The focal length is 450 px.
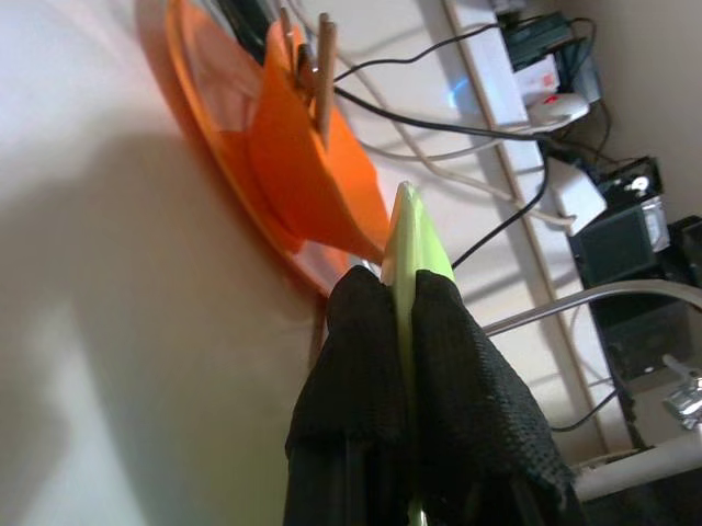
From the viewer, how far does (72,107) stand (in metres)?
0.162

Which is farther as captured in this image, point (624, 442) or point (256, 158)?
point (624, 442)

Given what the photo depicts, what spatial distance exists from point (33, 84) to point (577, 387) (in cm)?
75.9

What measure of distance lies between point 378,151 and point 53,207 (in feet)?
1.437

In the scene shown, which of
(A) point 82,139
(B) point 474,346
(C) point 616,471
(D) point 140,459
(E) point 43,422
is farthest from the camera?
(C) point 616,471

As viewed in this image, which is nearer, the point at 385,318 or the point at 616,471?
the point at 385,318

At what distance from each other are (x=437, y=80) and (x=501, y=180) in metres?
0.150

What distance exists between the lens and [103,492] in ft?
0.369

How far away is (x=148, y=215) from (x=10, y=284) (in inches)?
2.67

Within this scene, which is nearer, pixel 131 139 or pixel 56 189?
pixel 56 189

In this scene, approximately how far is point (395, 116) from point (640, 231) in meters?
0.464

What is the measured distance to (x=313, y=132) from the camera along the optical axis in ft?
0.715

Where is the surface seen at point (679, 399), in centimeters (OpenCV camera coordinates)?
(29.4, 12.3, 40.1)

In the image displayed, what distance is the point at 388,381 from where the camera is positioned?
63 millimetres

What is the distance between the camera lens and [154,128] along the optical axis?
20.2cm

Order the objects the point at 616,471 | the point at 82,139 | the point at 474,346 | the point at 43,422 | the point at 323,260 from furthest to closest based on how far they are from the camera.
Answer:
the point at 616,471, the point at 323,260, the point at 82,139, the point at 43,422, the point at 474,346

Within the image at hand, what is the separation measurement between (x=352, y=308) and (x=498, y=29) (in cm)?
48.5

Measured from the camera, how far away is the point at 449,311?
73mm

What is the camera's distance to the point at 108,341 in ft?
0.434

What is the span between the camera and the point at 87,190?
151mm

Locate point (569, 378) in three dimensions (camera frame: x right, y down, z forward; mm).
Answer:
(338, 182, 697)

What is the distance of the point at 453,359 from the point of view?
65 millimetres

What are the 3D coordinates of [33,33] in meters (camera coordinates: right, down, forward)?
(-0.117, -0.084, 0.158)
